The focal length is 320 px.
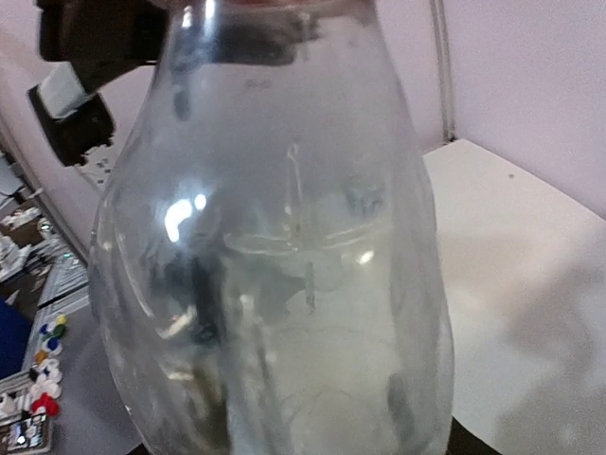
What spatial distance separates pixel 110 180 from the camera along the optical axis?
364 mm

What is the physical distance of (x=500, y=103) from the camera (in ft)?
2.08

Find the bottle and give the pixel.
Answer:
(276, 266)

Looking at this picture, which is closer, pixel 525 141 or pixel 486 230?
pixel 486 230

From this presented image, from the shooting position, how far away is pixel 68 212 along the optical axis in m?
0.59

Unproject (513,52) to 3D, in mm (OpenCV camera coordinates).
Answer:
(449, -373, 523)

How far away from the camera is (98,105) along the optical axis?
0.37 metres

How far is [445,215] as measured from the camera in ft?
1.96

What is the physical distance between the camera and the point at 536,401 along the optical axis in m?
0.29

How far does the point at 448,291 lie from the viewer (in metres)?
0.47

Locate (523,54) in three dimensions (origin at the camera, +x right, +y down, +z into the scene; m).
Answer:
(0.458, -0.360, 0.502)

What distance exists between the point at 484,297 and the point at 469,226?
16.7cm

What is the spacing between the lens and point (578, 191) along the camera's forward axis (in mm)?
510

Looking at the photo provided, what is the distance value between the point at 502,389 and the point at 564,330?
0.14 meters

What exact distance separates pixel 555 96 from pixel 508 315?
0.45 m

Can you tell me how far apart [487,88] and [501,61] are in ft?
0.30

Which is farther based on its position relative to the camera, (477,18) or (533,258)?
(477,18)
